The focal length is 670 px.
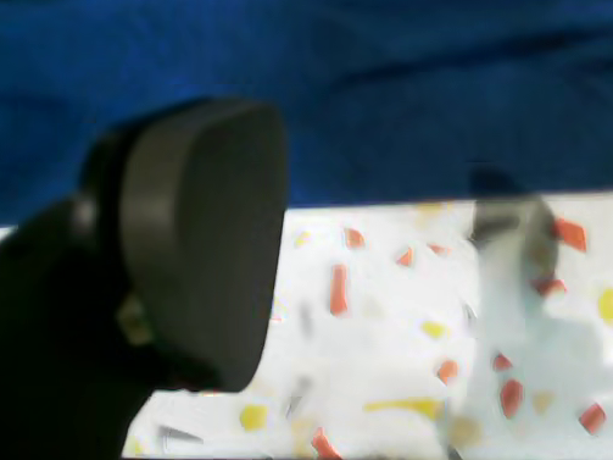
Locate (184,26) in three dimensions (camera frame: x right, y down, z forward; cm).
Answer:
(-3.8, -6.7, 23.7)

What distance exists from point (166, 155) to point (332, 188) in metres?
0.149

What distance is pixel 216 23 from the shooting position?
0.230 m

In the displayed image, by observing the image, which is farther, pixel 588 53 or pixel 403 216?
pixel 403 216

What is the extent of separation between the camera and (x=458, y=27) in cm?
18.8

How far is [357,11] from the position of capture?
0.667ft

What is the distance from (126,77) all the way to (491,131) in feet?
0.438

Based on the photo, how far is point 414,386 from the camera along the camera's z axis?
22.7cm

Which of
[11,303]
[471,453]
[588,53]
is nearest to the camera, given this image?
[11,303]

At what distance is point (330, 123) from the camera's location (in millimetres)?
219

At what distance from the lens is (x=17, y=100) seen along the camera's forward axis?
0.287m

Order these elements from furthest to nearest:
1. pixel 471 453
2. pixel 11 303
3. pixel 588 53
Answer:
1. pixel 471 453
2. pixel 588 53
3. pixel 11 303

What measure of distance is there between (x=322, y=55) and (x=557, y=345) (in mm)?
117

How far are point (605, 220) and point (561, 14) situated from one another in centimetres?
6.1

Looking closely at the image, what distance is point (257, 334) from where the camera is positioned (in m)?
0.102

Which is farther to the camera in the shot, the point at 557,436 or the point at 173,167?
the point at 557,436

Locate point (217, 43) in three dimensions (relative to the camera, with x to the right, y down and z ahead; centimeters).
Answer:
(-2.7, -6.1, 23.2)

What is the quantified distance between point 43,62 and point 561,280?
20.1cm

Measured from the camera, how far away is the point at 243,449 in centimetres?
26.2

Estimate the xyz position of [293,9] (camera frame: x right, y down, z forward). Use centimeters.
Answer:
(-0.3, -6.9, 21.4)

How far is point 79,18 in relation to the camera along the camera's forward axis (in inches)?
10.16

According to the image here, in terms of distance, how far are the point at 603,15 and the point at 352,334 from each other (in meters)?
0.138

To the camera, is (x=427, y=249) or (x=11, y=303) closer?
(x=11, y=303)
